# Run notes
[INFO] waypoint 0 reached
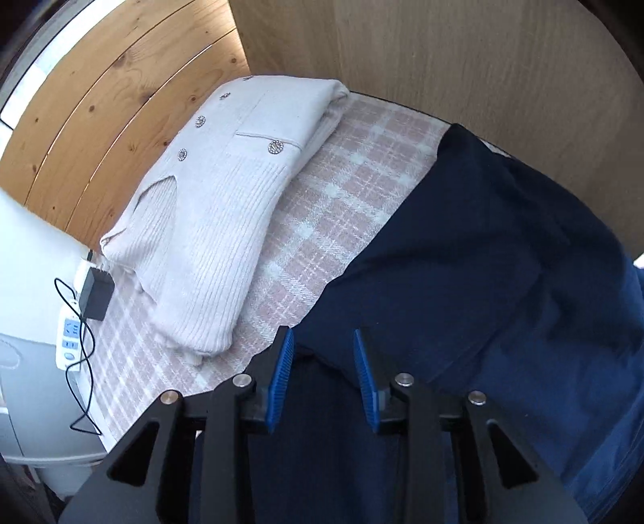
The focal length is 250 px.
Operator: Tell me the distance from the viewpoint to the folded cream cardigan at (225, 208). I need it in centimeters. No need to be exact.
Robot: 17 centimeters
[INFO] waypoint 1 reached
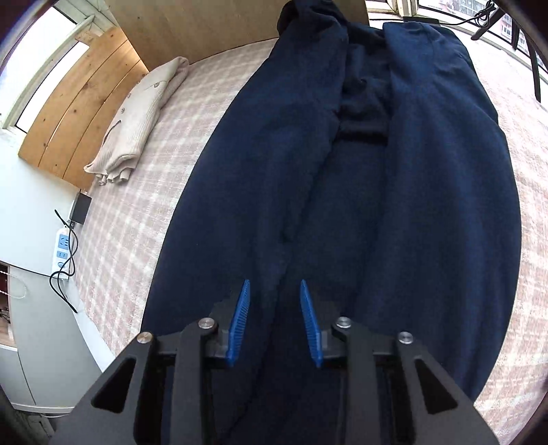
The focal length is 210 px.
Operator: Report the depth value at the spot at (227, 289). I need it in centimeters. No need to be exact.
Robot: 13 centimeters
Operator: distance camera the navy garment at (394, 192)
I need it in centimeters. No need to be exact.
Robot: 12 centimeters
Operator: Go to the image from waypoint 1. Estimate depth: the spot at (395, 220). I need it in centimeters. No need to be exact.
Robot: 11 centimeters
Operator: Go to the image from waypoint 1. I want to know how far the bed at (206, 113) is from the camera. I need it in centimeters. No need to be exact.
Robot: 25 centimeters
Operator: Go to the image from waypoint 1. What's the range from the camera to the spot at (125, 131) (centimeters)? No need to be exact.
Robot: 28 centimeters
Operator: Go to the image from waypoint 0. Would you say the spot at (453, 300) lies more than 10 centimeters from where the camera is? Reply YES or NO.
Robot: YES
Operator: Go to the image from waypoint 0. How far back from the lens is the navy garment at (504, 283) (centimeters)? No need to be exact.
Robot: 14 centimeters
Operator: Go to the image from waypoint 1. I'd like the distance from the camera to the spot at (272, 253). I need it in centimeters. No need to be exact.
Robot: 13 centimeters
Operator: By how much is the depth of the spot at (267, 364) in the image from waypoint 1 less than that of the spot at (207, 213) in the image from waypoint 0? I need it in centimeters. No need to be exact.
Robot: 6 centimeters
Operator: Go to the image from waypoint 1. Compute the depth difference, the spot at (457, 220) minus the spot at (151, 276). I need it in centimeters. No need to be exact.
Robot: -10 centimeters
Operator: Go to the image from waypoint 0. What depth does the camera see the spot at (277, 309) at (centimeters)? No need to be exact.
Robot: 19 centimeters
